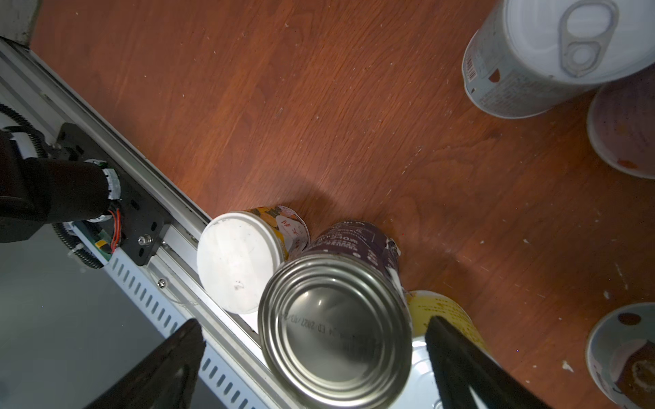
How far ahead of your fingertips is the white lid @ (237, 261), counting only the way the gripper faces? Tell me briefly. The approach-axis offset between the TCP and the white lid @ (237, 261) is 59mm.
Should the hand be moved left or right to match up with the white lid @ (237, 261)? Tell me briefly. From the hand's current position, the white lid @ (237, 261) is to the left.
